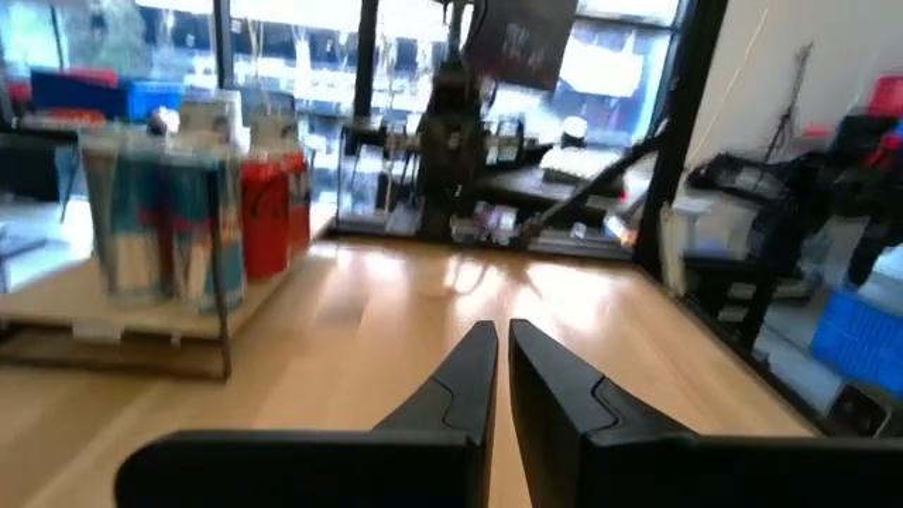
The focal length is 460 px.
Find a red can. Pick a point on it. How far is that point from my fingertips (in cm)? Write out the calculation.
Where the fingertips would meet: at (498, 338), depth ≈ 11.0 cm
Red can: at (264, 178), depth ≈ 41.7 cm
Forward = object depth - fingertip depth = 41.7 - 11.0 = 30.7 cm
Right of the fingertips ≈ -18.5 cm
Down from the fingertips ≈ -9.3 cm
Distance = √(forward² + right² + down²) = √(30.7² + (-18.5)² + (-9.3)²) = 37.0 cm
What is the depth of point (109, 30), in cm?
307.9
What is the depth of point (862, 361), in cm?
218.0
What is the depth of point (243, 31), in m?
3.213
